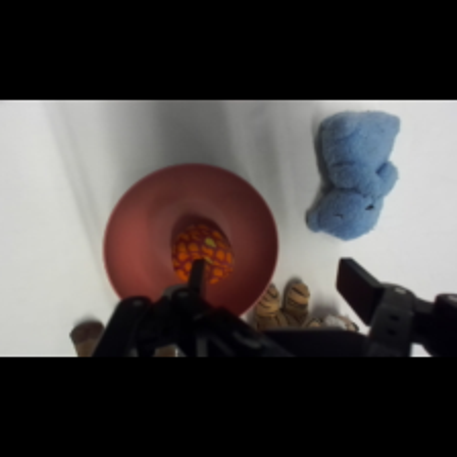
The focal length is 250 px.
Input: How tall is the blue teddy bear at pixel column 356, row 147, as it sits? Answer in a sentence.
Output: In this pose, the height of the blue teddy bear at pixel column 356, row 147 is 6.6 cm.
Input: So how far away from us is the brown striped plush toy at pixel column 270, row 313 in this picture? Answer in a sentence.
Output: The brown striped plush toy at pixel column 270, row 313 appears at a camera distance of 31.7 cm.
